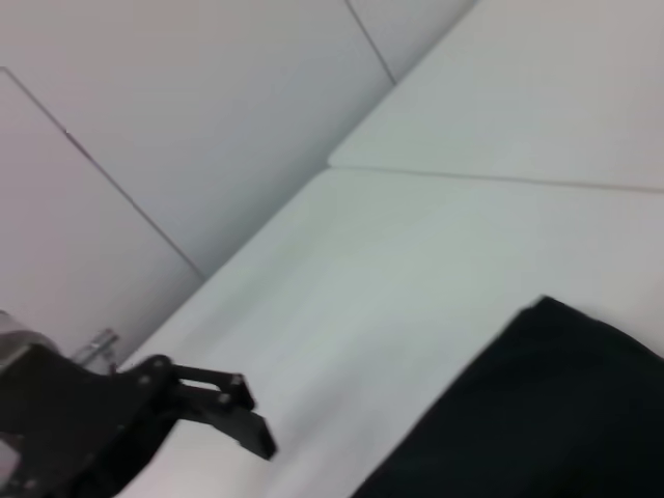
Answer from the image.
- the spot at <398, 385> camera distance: 0.458 metres
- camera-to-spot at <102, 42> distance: 0.733 metres
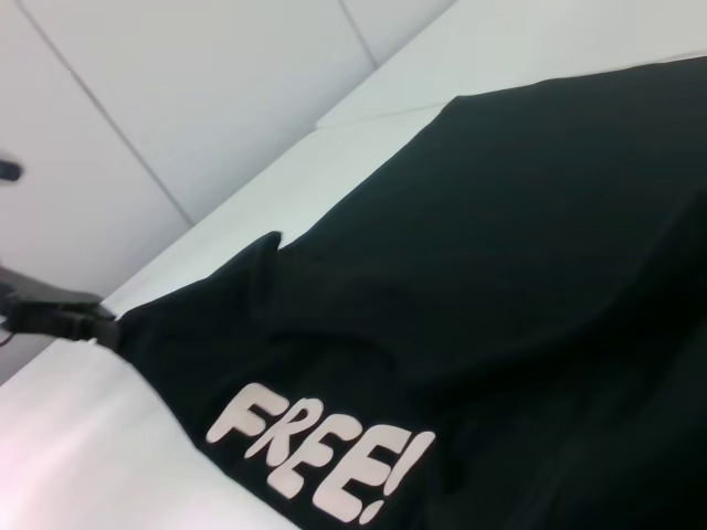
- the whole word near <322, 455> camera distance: 0.350 metres
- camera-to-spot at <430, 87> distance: 0.829 metres
